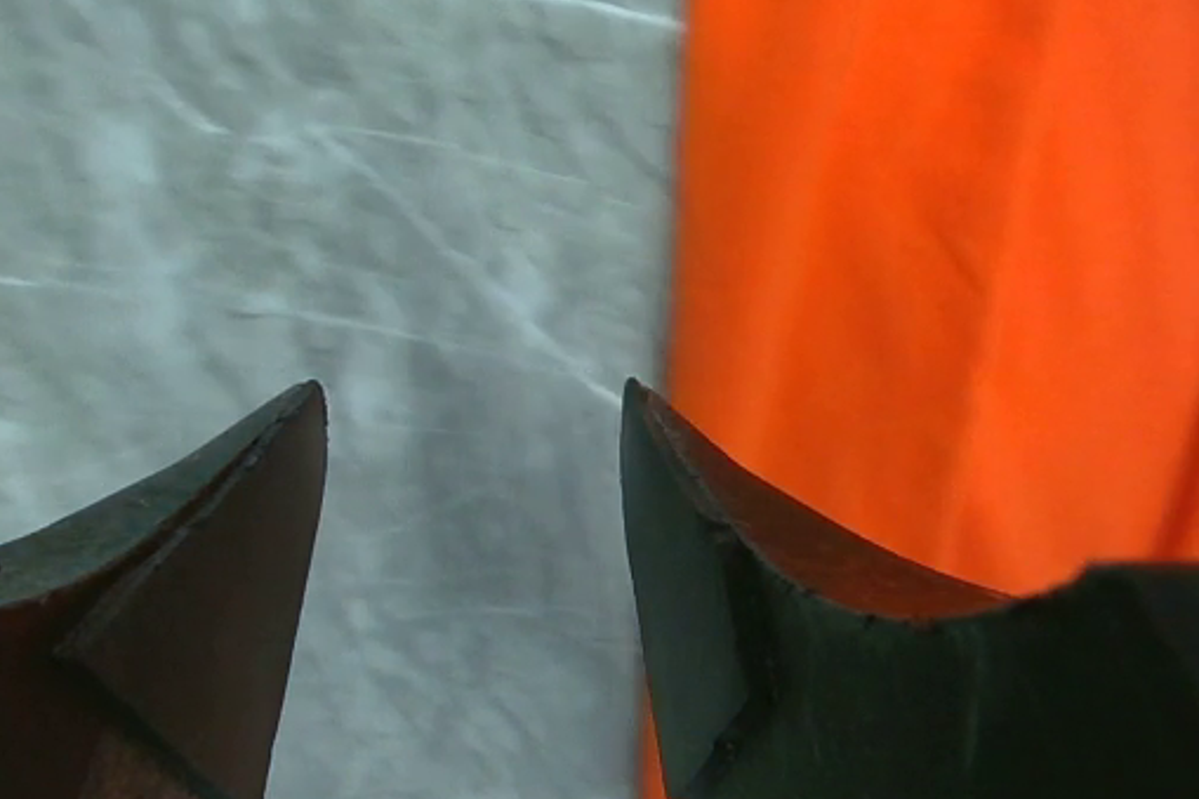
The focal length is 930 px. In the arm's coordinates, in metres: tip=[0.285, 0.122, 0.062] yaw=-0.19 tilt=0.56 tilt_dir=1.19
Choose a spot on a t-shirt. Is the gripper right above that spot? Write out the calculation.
T-shirt: pixel (955, 133)
Spot straight below the gripper: (450, 300)
Offset right in the picture ≈ 0.106 m
Offset up in the picture ≈ 0.035 m
Picture right, in the arm's axes = (cos(yaw), sin(yaw)) = (cos(-0.19), sin(-0.19)) = (0.982, -0.189)
Picture up, in the arm's axes = (-sin(yaw), cos(yaw)) = (0.189, 0.982)
Move = offset right · picture right + offset up · picture up = 0.106 · (0.982, -0.189) + 0.035 · (0.189, 0.982) = (0.111, 0.014) m
Goal = tip + move = (0.285, 0.122) + (0.111, 0.014) = (0.396, 0.136) m
Distance to move = √(0.111² + 0.014²) = 0.112 m
Lined up (within 0.02 m)? 0.112 ≥ 0.02, so no
